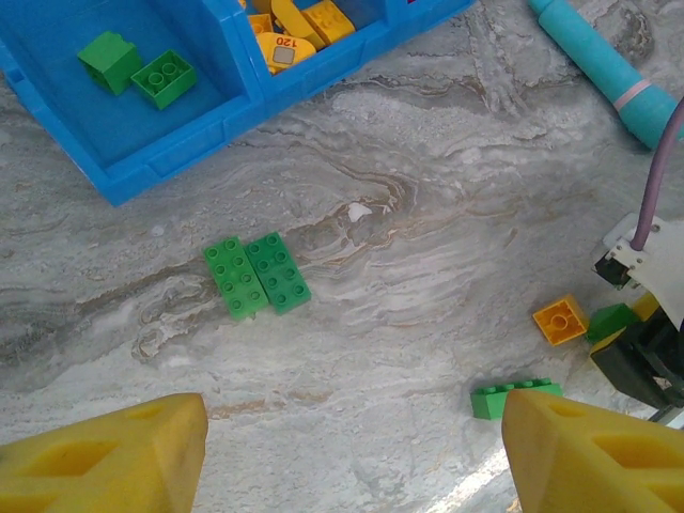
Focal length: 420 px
In this photo, the way the blue bin at x=169, y=136 must go, left or right, to reach the small orange lego at x=561, y=321 is right.
direction to move the blue bin at x=169, y=136 to reach the small green brick at x=276, y=269, left or right: right
The vertical direction in the picture that takes the small green brick at x=276, y=269 to the blue bin at x=169, y=136 is up.
The vertical direction in the picture that takes the blue bin at x=169, y=136 to the small orange lego at x=561, y=321 is down.
